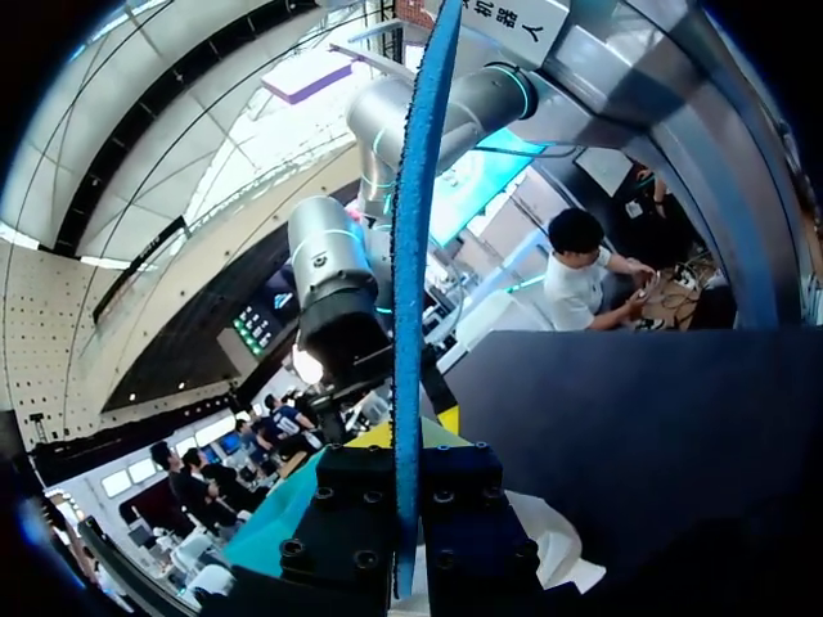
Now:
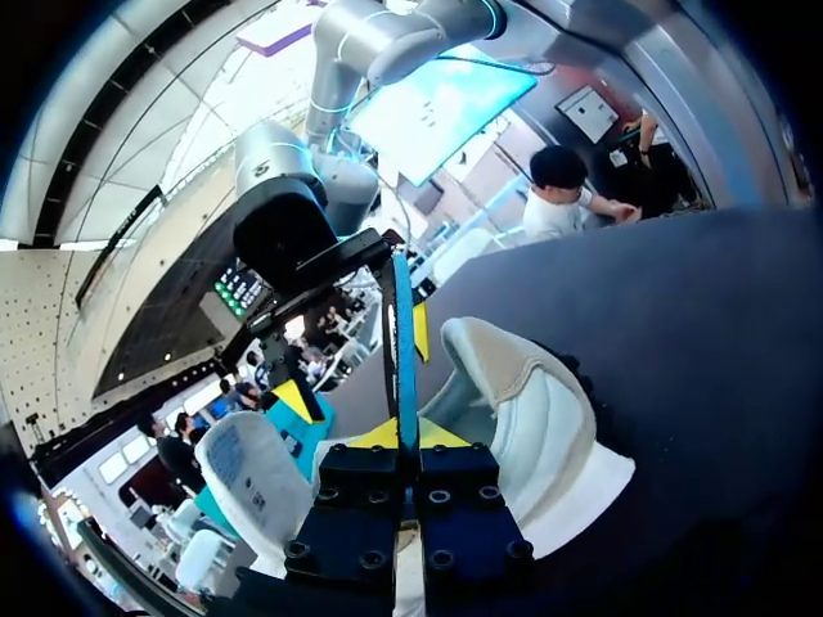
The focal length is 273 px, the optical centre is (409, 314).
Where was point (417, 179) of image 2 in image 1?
[443, 239]
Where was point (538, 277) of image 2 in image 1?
[558, 374]
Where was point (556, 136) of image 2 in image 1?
[573, 192]
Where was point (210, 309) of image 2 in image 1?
[227, 344]
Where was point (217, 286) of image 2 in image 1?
[236, 322]
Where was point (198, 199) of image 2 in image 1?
[221, 235]
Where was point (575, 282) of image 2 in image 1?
[590, 390]
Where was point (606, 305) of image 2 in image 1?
[612, 423]
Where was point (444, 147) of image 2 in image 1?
[468, 206]
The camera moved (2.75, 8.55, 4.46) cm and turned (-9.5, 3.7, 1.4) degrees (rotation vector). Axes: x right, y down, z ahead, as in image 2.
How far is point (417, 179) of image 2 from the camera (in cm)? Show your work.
Same point in image 1: (443, 239)
Lens distortion: too large to triangulate
Depth ≈ 150.1 cm
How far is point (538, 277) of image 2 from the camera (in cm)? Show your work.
Same point in image 1: (558, 374)
Lens distortion: too large to triangulate
Depth ≈ 38.8 cm
